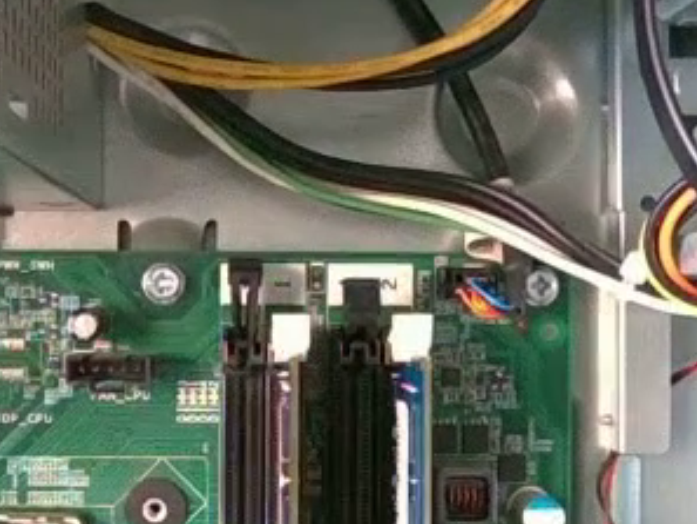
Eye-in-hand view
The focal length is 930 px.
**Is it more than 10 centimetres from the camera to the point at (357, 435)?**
yes

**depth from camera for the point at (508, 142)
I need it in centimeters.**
about 19.6 centimetres

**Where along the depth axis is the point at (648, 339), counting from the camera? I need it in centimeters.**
about 19.1 centimetres

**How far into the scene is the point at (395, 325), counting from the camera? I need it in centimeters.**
about 15.9 centimetres

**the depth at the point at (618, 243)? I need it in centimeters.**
about 19.2 centimetres

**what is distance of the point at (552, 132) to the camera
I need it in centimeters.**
about 19.7 centimetres

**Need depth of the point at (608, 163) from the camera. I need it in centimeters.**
about 19.6 centimetres

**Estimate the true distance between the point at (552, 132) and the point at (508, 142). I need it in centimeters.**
about 0.9 centimetres

